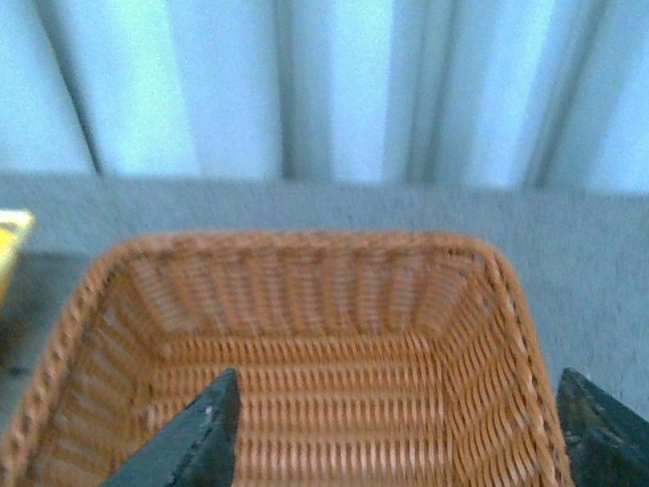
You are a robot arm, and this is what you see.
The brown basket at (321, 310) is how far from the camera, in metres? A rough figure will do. That's 0.33m.
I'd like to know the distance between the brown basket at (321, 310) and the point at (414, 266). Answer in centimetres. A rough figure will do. They're about 6cm apart.
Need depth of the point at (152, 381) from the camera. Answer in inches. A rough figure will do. 12in.
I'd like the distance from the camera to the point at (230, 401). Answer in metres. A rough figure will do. The point at (230, 401) sits about 0.09m away.
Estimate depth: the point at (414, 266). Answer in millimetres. The camera is 318mm from the point at (414, 266).
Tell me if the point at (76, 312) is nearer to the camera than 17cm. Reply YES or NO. NO
